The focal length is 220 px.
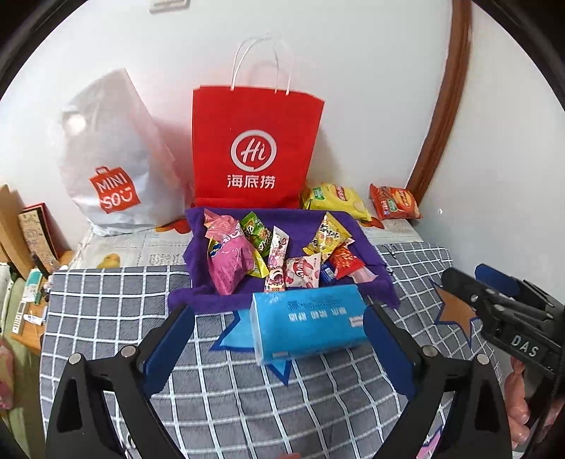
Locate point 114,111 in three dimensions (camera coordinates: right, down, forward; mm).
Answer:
(-240, -197, 201)

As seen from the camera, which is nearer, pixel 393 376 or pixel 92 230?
pixel 393 376

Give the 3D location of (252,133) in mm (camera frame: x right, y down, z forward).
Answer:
(-47, -198, 346)

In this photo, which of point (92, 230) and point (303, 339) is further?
point (92, 230)

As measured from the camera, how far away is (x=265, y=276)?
0.342m

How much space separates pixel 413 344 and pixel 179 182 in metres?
0.447

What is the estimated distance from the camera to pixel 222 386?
0.224 meters

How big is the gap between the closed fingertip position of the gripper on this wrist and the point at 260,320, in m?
0.129

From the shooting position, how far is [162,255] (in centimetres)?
35.7

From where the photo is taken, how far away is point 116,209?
324mm

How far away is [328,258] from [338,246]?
3.2cm

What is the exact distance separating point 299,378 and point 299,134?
396 mm

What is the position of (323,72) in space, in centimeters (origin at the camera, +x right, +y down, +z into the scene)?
(10.4, -40.2, 37.9)

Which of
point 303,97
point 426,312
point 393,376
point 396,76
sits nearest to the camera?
point 393,376

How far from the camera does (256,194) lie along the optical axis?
437 millimetres

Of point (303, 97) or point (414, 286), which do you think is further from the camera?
point (414, 286)

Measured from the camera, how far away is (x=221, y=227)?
357 millimetres

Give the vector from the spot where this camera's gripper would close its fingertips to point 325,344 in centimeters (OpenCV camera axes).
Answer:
(5.6, 8.4, 10.7)

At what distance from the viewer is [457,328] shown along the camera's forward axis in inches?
12.45

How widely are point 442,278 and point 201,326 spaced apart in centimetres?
29.4

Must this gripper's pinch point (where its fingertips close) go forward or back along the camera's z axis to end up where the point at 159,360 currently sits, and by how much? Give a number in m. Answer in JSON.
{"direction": "back", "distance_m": 0.061}

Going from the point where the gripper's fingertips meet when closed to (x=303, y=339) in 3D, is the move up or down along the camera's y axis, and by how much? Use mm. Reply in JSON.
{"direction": "down", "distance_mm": 75}

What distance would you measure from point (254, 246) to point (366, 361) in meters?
0.266

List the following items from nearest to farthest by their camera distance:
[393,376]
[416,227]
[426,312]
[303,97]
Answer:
1. [393,376]
2. [303,97]
3. [426,312]
4. [416,227]

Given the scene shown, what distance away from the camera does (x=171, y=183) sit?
37.1cm

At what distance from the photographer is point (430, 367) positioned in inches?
2.20

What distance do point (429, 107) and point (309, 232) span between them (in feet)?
1.946
